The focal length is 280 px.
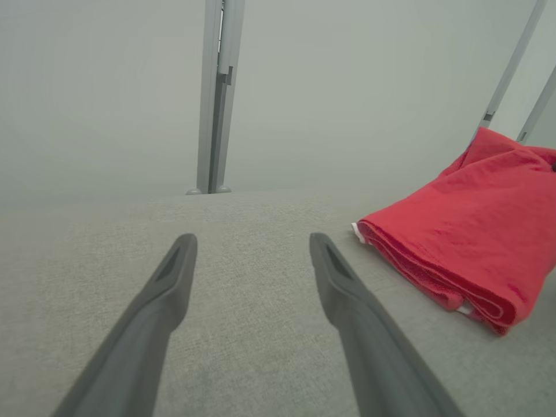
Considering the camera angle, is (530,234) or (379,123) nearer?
(530,234)

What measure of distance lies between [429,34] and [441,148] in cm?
38.4

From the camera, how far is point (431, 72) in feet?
2.683

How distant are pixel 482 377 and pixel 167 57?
1.946ft

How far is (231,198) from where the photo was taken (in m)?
0.352

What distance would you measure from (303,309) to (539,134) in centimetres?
115.5

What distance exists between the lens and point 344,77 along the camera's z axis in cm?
70.0

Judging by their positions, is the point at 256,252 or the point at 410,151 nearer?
the point at 256,252

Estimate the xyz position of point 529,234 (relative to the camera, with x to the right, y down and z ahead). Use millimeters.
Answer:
(212, 22, 247)

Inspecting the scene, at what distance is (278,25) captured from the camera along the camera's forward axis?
22.60 inches

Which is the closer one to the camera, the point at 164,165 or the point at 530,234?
the point at 530,234

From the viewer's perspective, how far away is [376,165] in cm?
89.9

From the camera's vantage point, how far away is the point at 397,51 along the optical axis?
732mm

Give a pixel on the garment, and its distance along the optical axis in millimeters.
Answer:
(478, 244), 251 millimeters

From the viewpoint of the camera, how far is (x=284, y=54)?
606mm

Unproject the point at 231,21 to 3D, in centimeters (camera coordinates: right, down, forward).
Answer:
(-8.6, -34.8, 53.3)

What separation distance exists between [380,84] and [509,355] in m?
0.708

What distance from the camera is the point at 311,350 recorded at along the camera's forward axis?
17.0cm
